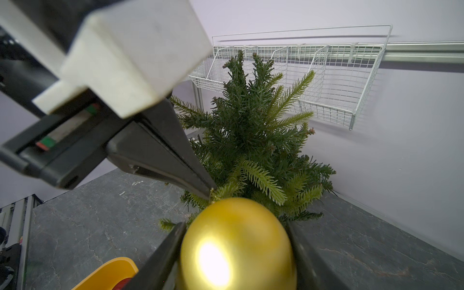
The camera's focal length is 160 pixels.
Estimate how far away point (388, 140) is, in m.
0.395
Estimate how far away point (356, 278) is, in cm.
34.2
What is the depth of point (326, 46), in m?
0.395
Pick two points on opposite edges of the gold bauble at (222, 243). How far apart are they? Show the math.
True span ≈ 5.1 cm
Edge pixels: (182, 243), (290, 243)
Apparent span = 290 - 182 = 108 px
